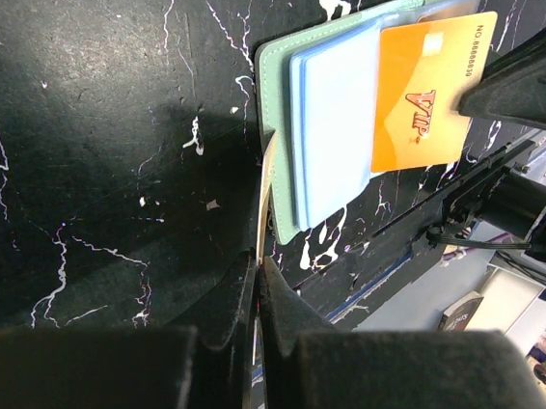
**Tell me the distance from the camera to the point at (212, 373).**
approximately 4.6 centimetres

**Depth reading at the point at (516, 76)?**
approximately 18.7 centimetres

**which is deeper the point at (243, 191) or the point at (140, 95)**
the point at (243, 191)

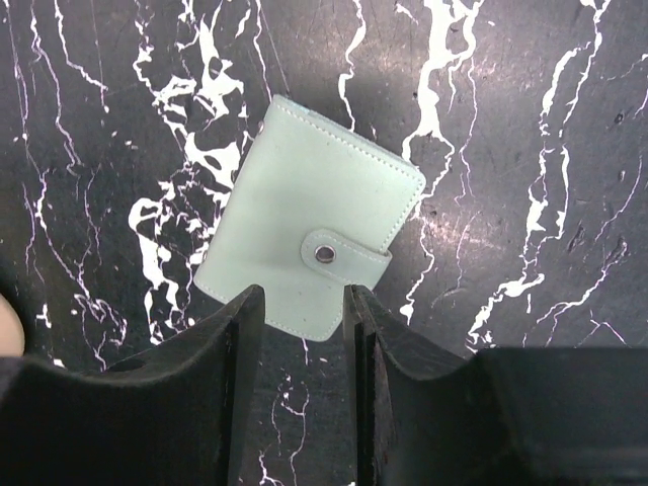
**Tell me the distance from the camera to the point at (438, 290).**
approximately 21.0 centimetres

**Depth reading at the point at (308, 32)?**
approximately 17.1 centimetres

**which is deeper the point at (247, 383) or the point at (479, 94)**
the point at (479, 94)

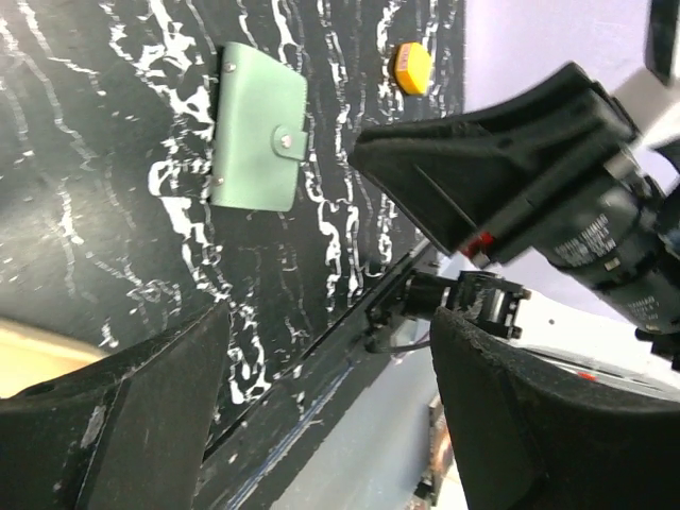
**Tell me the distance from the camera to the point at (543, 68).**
approximately 59.5 centimetres

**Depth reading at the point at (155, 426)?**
approximately 8.8 centimetres

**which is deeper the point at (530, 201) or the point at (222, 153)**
the point at (222, 153)

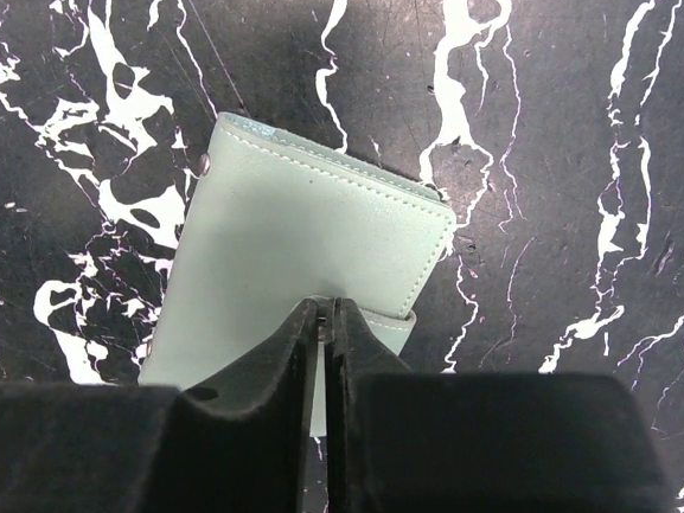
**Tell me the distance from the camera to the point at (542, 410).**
approximately 3.2 centimetres

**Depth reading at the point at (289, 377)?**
approximately 8.5 centimetres

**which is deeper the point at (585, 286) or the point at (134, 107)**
the point at (585, 286)

